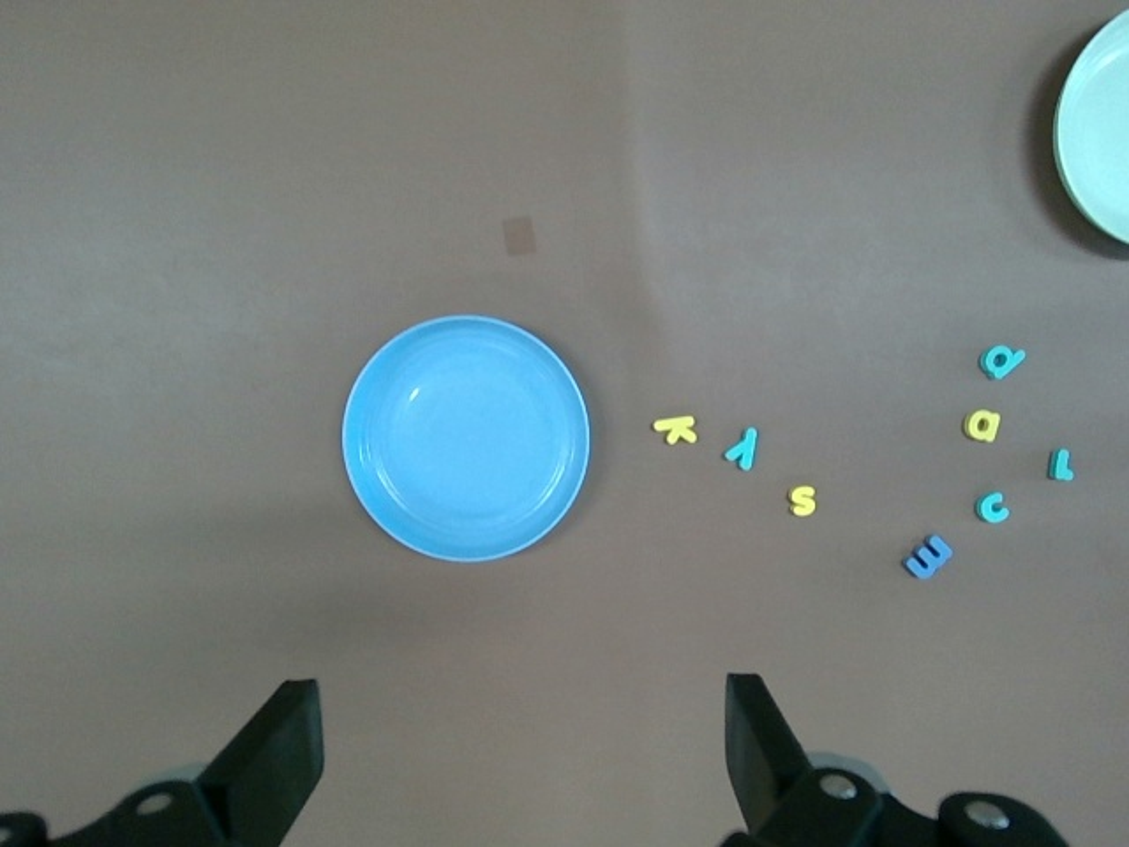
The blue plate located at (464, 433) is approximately 7.7 inches in width.
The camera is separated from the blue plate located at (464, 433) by 22.2 inches.
